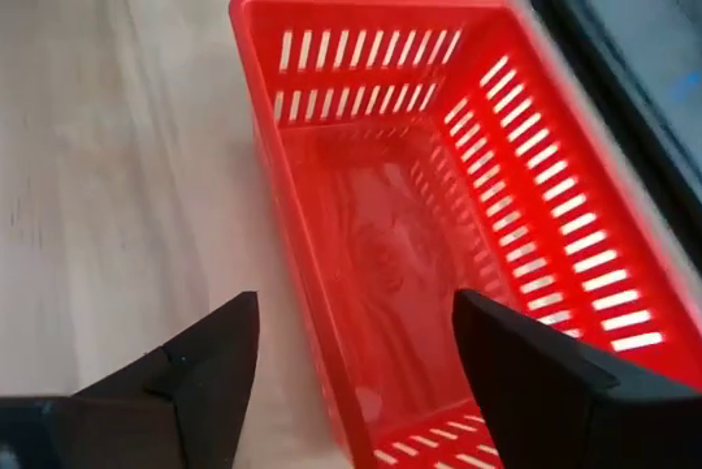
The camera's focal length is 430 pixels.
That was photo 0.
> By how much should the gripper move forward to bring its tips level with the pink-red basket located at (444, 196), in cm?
8.6
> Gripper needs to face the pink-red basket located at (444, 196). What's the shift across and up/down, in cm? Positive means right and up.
(+4.3, +0.6)
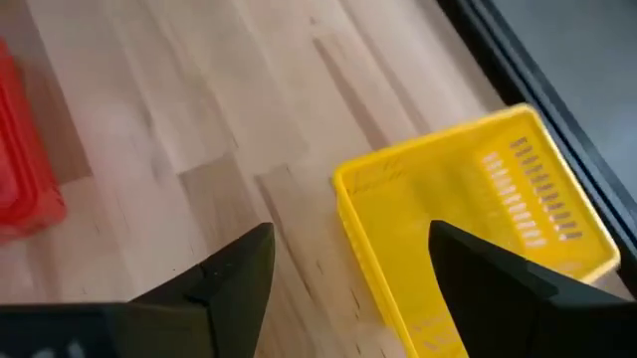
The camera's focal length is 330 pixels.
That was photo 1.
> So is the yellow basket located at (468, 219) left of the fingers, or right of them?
right
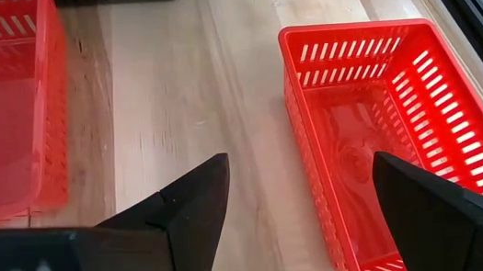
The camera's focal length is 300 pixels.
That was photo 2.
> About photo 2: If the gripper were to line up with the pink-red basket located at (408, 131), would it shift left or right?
right
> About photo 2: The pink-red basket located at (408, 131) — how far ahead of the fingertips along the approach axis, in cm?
11.2
